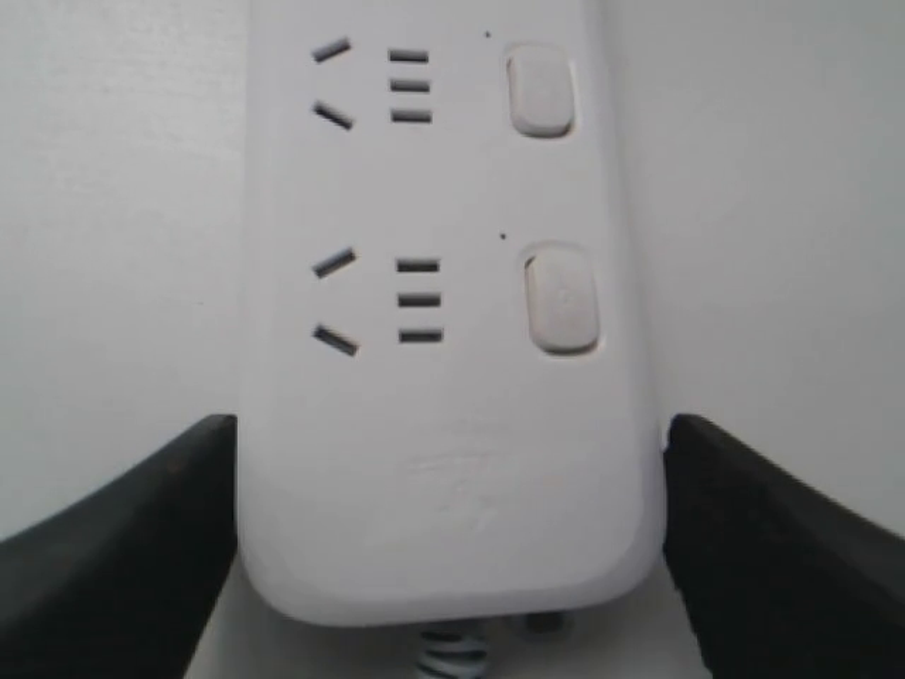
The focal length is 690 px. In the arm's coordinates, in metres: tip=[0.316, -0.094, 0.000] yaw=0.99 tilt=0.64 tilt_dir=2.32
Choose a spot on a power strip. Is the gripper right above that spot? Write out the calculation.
Power strip: pixel (440, 355)
Spot straight below the gripper: (459, 493)
Error right in the image ≈ -0.005 m
Error up in the image ≈ 0.022 m
Image right, in the arm's axes = (cos(yaw), sin(yaw)) = (cos(0.99), sin(0.99)) = (0.549, 0.836)
Image up, in the arm's axes = (-sin(yaw), cos(yaw)) = (-0.836, 0.549)
Move = error right × image right + error up × image up = -0.005 × (0.549, 0.836) + 0.022 × (-0.836, 0.549) = (-0.021, 0.008) m
Goal = tip + move = (0.316, -0.094) + (-0.021, 0.008) = (0.295, -0.086) m
Length of the move = √((-0.021)² + 0.008²) = 0.022 m
Lined up (within 0.02 m)? 0.022 ≥ 0.02, so no
